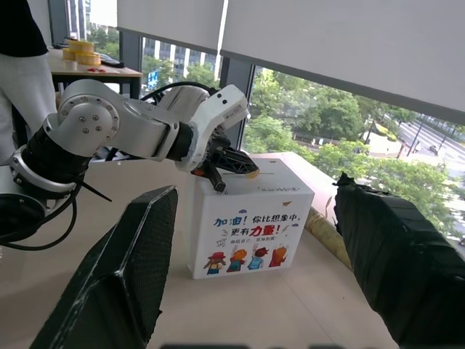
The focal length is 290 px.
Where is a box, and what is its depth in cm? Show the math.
Pixel: (251, 225)
Edge pixels: (190, 219), (305, 218)
Span in pixels = sqrt((305 - 190)^2 + (219 - 218)^2) = 115 px
True span: about 19.3 cm
Depth = focal length * true span / span in pixels = 290 * 19.3 / 115 = 48.7 cm
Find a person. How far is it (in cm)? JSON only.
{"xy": [22, 65], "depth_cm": 91.8}
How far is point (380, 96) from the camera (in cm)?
65.4
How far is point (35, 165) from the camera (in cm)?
29.6
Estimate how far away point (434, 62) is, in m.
0.568
